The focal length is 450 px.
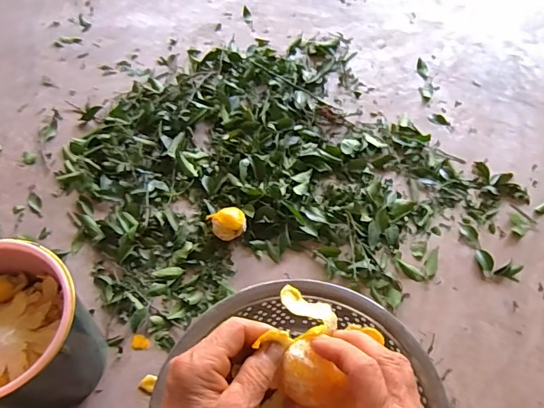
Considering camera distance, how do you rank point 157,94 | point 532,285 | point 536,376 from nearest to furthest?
point 536,376, point 532,285, point 157,94

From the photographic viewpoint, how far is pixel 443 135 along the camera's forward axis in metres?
1.07

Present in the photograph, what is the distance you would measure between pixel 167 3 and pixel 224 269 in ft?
2.70

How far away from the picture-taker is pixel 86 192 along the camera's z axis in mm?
950

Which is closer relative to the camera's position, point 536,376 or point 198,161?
point 536,376

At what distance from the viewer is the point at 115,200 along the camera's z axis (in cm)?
93.7

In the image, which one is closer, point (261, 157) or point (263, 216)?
point (263, 216)

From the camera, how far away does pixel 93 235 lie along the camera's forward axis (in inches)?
35.22

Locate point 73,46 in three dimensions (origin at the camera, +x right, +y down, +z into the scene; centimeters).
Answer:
(-50.6, -39.3, 120.0)

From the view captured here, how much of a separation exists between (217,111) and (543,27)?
3.026ft

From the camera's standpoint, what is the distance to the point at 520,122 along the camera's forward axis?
1092 mm

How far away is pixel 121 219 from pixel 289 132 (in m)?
0.41

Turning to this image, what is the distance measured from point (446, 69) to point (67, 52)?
958 millimetres

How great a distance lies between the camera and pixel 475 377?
0.76m

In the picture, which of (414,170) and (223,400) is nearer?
(223,400)

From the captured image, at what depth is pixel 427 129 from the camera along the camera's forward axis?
3.542ft

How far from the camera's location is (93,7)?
128.6 centimetres

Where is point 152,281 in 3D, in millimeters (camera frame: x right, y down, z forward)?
(-228, 150, 841)

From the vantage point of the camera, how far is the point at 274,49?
1207 mm

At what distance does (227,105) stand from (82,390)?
0.69 meters

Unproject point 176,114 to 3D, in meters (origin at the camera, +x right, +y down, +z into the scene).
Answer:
(-0.218, -0.198, 1.061)

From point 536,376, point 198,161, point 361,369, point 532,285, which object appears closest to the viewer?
point 361,369

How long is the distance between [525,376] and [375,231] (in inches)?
14.64
